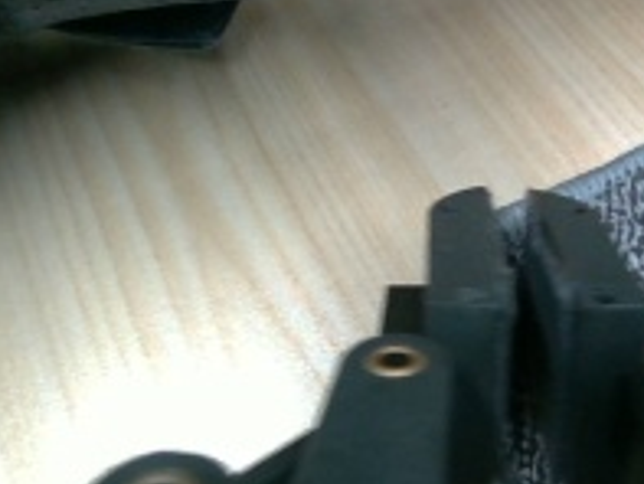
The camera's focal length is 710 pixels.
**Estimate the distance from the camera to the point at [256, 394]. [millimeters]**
Roughly 110 mm

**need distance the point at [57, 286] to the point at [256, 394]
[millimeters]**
Roughly 38 mm

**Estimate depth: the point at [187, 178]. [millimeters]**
Roughly 129 mm

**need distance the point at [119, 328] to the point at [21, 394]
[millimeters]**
Roughly 16 mm

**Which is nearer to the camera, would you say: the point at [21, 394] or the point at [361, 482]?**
The point at [361, 482]

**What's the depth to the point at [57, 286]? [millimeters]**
Roughly 123 mm

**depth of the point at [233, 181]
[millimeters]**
Roughly 127 mm

